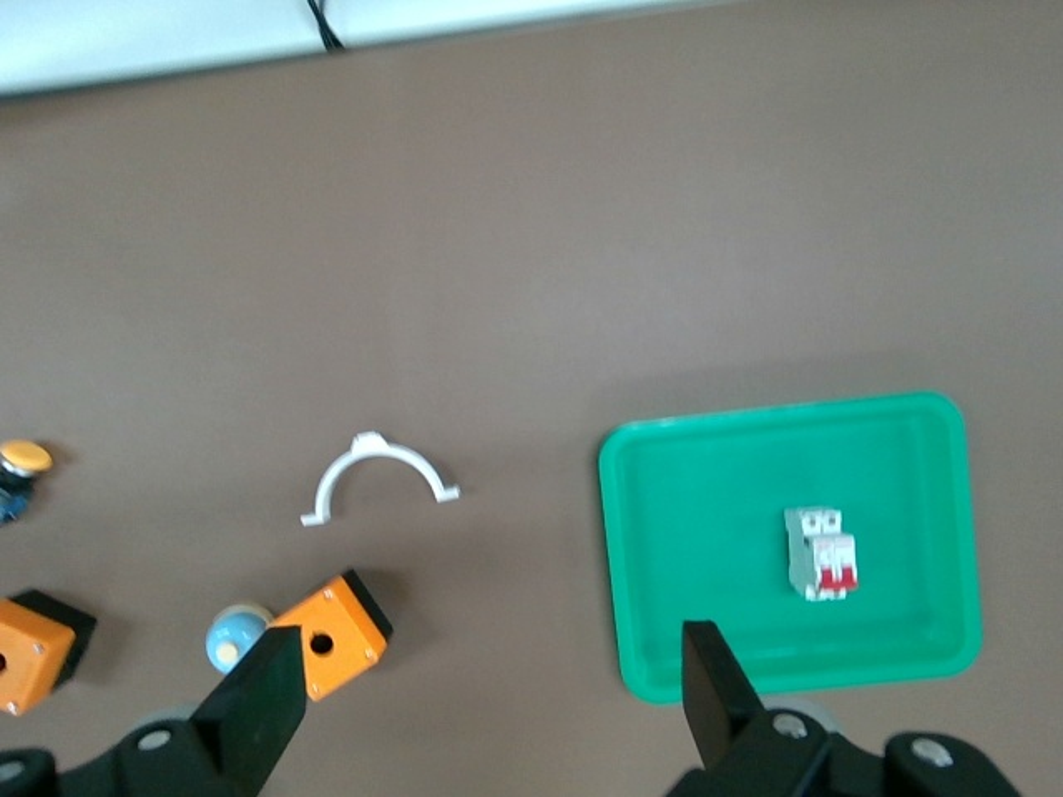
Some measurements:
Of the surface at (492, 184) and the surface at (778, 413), the surface at (778, 413) is higher.
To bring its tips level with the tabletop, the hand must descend 0.46 meters.
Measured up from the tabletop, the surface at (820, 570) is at 0.07 meters.
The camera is 0.62 meters above the tabletop.
